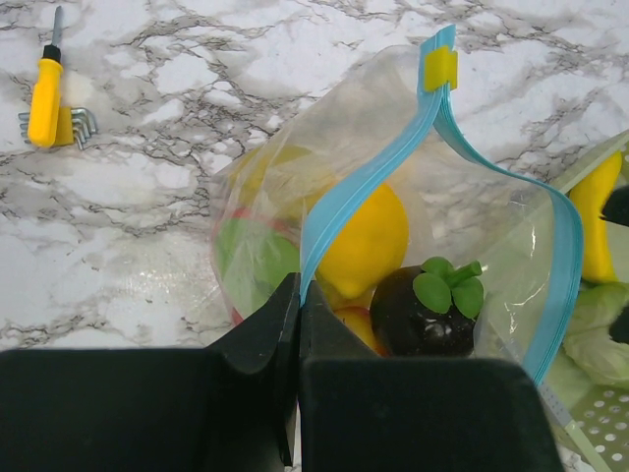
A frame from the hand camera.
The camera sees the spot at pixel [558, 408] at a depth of 12 inches.
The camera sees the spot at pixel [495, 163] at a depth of 16 inches.
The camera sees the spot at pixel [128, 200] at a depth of 14 inches.
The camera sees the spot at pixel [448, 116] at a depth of 6 inches.
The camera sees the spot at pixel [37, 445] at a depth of 1 inch.
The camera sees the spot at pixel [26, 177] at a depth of 13 inches.
